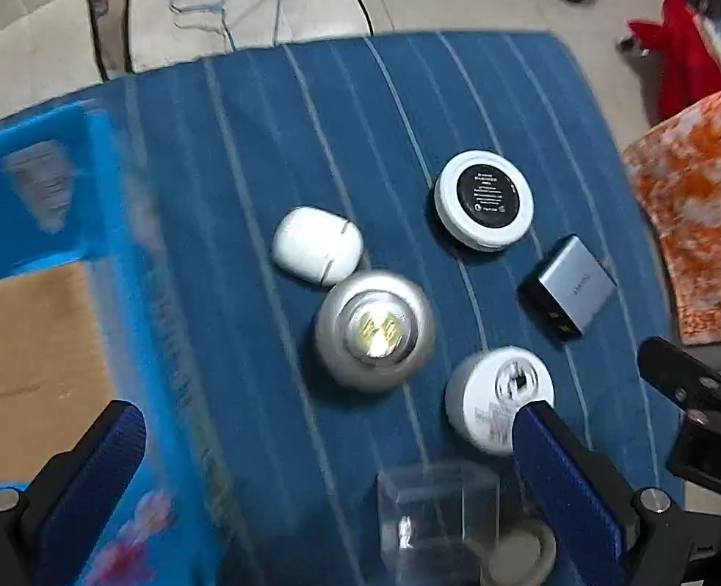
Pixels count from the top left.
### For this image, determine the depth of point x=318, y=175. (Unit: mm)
About 321 mm from the camera.

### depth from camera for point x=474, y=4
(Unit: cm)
Looks like 127.6 cm.

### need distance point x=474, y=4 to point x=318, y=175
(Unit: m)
I'd say 1.379 m.

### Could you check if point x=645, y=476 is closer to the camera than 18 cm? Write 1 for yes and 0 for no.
0

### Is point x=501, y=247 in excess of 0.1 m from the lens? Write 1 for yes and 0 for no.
1

